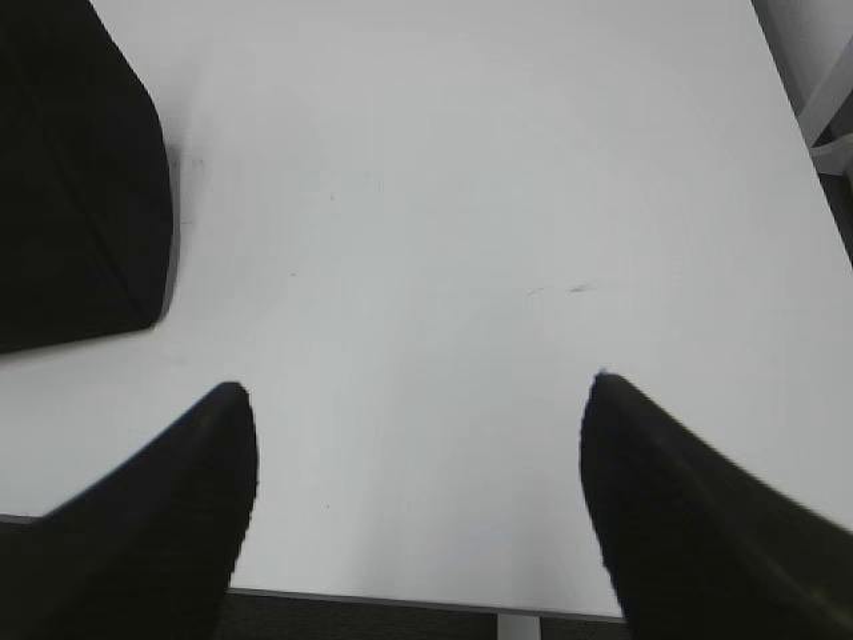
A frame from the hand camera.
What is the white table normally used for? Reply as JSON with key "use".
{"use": "holding things on a flat surface"}

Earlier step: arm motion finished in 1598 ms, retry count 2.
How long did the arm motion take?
1598 ms

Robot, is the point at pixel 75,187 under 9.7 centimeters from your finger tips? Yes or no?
No.

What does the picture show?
A mostly bare white tabletop with a few dark marks, a black object at the left edge, and two dark gripper fingers in the foreground.

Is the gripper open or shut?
The gripper is open.

